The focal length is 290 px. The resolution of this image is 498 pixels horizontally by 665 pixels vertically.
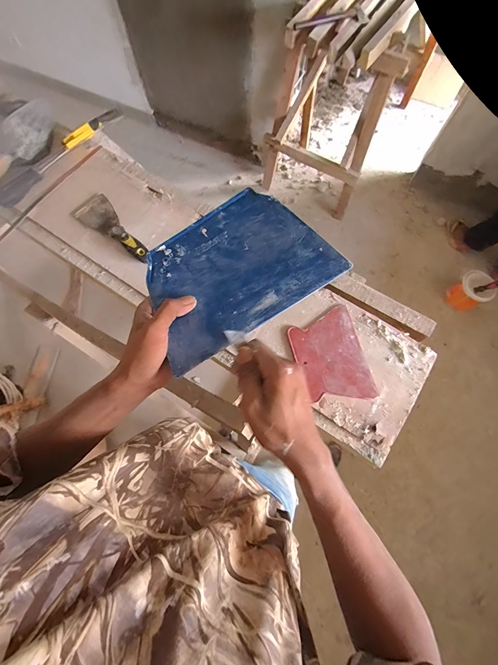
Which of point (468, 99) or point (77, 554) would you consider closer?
point (77, 554)

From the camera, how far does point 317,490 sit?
0.911 ft

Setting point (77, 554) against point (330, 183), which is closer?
point (77, 554)

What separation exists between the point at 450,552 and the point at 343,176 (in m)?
1.820

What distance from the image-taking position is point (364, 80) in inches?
81.89

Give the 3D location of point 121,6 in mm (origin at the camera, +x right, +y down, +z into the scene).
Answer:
(-648, -1662, 1489)

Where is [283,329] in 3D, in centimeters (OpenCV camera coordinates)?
(6.2, -0.5, 53.1)

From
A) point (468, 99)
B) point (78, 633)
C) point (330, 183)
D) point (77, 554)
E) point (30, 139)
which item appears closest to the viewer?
point (78, 633)

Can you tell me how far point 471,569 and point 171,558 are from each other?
158.4 cm

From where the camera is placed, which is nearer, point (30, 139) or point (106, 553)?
point (106, 553)

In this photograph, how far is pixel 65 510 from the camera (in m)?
0.233

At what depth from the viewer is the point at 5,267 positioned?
156.4 centimetres

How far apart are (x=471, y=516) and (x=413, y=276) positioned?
1.136 metres

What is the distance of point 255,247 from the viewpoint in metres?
0.326

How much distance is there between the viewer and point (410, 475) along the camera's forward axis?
1.321 metres

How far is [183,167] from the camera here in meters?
1.939

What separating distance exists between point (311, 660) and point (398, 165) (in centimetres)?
232.3

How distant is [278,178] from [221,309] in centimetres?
187.1

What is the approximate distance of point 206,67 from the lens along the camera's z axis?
165.8 cm

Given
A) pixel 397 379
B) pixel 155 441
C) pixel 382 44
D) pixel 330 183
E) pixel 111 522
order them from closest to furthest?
pixel 111 522 → pixel 155 441 → pixel 397 379 → pixel 382 44 → pixel 330 183

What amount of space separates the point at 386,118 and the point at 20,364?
2808 mm

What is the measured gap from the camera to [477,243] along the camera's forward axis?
1656mm

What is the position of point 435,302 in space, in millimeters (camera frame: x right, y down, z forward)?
(934, -151, 1462)
